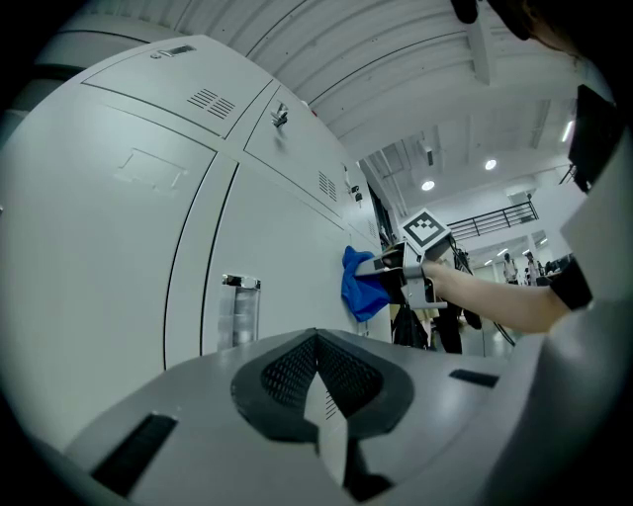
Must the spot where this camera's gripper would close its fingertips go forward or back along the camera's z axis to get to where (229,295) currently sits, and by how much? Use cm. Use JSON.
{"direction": "forward", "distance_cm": 2.3}

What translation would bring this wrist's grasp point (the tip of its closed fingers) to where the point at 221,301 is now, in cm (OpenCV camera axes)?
(-9.8, -0.7, 1.5)

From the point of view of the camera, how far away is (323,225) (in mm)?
293

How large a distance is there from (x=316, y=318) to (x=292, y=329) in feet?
0.158

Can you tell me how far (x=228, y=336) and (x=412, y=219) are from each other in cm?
30.5

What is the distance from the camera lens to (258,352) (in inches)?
2.80

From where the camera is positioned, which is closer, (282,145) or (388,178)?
(282,145)

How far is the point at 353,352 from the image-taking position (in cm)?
7.5

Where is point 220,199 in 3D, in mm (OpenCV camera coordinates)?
(-107, -61, 145)

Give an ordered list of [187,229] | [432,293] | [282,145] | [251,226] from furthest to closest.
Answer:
1. [282,145]
2. [432,293]
3. [251,226]
4. [187,229]

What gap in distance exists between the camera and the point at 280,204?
0.707 feet

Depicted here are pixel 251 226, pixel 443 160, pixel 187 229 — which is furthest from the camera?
pixel 443 160

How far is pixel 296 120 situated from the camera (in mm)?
326

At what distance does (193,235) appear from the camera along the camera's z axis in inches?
4.64

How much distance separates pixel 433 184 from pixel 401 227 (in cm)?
645.6

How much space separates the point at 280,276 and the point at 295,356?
0.118 m

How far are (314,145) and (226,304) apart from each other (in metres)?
0.426

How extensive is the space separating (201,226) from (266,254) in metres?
0.080

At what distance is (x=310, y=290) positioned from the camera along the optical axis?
22.2cm

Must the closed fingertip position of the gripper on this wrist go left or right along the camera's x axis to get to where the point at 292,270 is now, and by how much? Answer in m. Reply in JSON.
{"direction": "left", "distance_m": 0.041}

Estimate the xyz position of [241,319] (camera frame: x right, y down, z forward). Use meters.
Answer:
(-0.075, 0.067, 0.136)

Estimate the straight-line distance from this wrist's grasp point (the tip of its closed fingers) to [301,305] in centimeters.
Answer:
9.8

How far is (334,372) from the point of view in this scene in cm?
8.3

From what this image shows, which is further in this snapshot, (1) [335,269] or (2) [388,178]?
(2) [388,178]

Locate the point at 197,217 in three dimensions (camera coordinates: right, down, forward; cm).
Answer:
(-11.7, -3.6, 12.3)

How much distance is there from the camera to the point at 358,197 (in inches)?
16.80

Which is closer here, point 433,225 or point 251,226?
point 251,226
